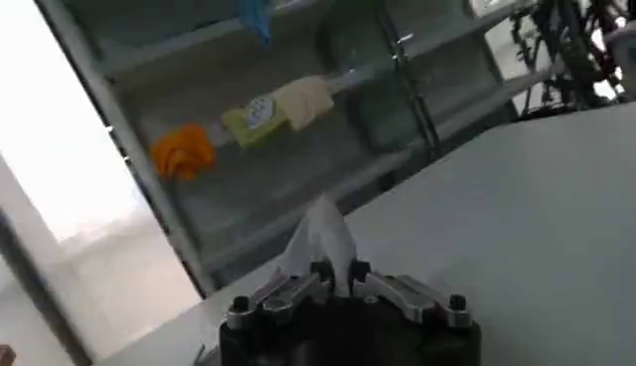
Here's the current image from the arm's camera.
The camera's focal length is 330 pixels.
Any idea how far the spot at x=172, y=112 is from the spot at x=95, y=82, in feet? Approximately 1.3 ft
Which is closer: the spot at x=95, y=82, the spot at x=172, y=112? The spot at x=95, y=82
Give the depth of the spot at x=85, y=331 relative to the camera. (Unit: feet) Approximately 4.9 ft
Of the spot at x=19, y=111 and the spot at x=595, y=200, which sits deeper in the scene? The spot at x=19, y=111
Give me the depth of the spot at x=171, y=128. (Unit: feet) Approximately 4.6 ft
